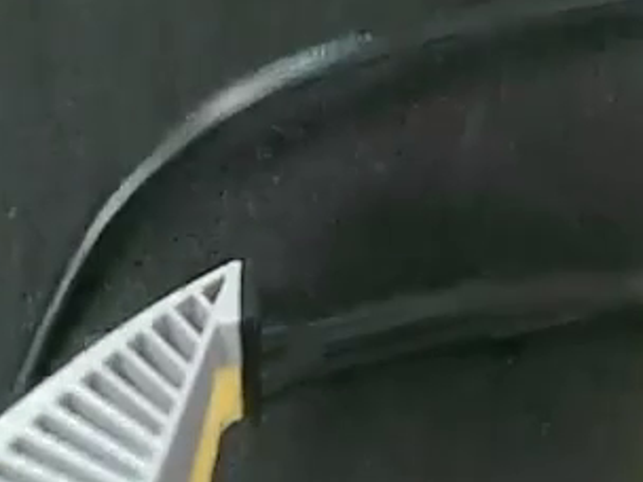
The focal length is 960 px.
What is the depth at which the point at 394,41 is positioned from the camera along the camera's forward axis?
0.150 metres

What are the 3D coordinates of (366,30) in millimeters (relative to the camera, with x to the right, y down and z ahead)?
(7, -33, 150)

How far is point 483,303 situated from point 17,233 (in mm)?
74

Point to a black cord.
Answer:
(491, 318)

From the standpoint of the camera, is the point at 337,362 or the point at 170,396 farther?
the point at 337,362

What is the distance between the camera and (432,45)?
0.151 m

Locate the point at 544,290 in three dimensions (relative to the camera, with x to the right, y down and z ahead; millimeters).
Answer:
(36, 8, 156)

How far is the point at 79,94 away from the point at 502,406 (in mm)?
83

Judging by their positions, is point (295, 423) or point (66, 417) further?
point (295, 423)

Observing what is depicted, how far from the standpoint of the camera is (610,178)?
0.154 meters

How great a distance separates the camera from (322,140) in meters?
0.151

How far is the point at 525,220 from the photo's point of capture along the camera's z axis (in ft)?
0.506

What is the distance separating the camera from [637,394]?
0.158m

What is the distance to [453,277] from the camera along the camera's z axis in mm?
155

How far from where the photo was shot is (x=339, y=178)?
15.2 centimetres

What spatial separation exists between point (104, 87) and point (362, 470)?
0.240 feet
